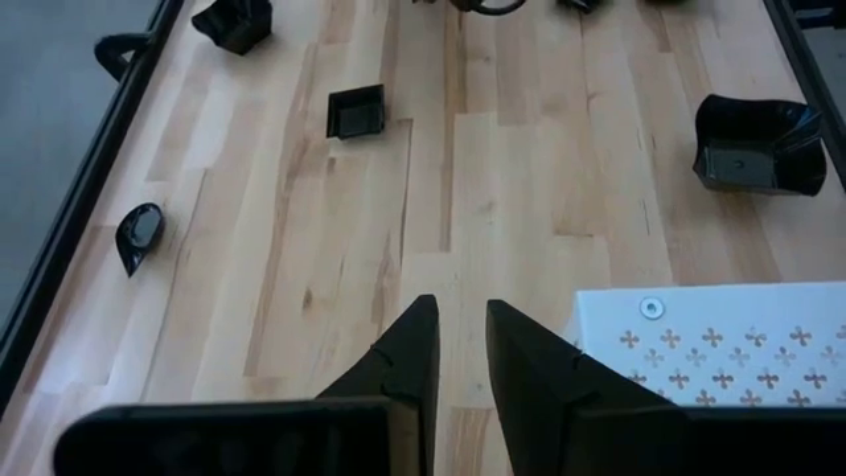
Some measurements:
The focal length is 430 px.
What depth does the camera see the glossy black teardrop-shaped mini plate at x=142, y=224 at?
43.8 cm
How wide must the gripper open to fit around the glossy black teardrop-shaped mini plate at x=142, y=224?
5.9 cm
